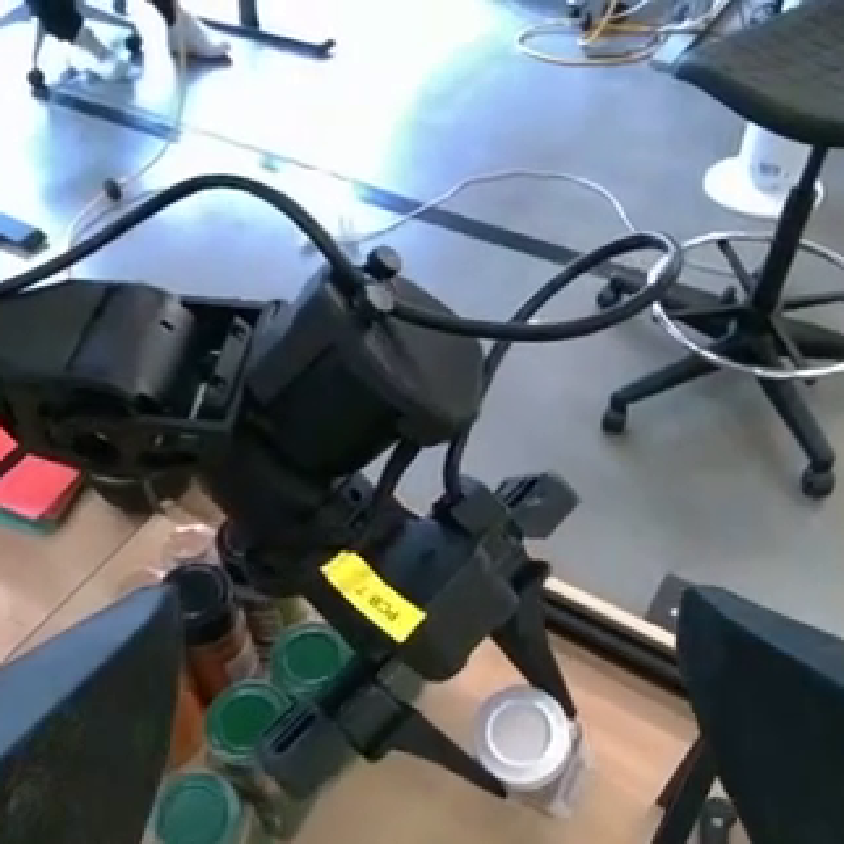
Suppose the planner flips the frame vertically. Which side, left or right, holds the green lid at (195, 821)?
left
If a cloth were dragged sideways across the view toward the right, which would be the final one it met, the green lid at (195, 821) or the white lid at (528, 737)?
the white lid
